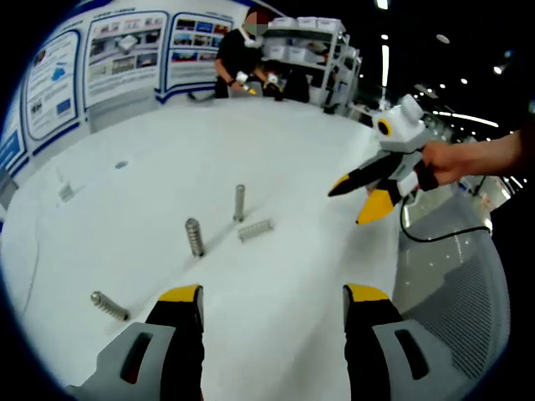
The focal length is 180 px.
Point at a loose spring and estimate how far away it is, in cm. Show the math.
Position in the image: (257, 230)
Endpoints: (238, 237), (273, 222)
Apparent size = √((273 - 238)² + (237 - 222)²) = 38 px
Real size ≈ 5.4 cm
Depth = focal length · real size / apparent size = 180 · 5.4 / 38 = 25.6 cm
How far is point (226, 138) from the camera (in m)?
0.482
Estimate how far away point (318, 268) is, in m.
0.211
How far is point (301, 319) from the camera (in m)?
0.159
